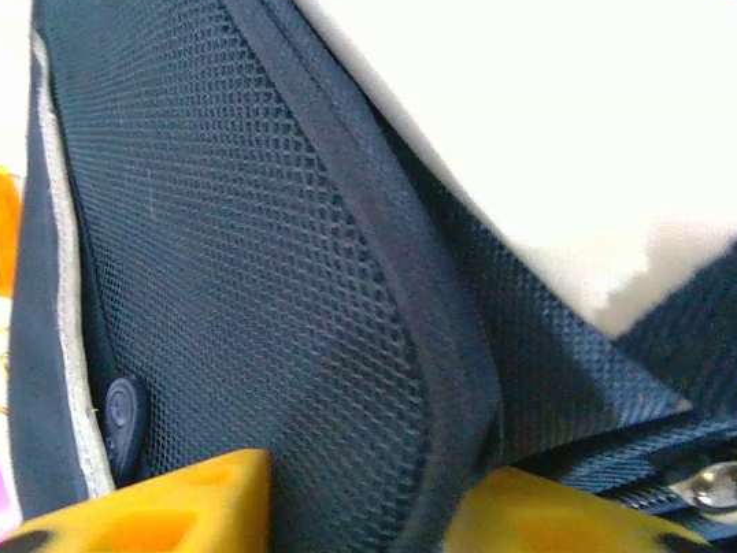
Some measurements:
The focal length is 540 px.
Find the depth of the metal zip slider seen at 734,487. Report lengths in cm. 7.5 cm or so.
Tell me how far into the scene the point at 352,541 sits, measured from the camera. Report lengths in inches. 2.9 in, roughly.
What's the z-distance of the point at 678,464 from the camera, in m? It's about 0.078 m away.
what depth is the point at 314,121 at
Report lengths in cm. It's about 7.8 cm away.
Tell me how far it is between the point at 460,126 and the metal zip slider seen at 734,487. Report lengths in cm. They're about 6.2 cm apart.
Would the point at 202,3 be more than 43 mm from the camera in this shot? yes
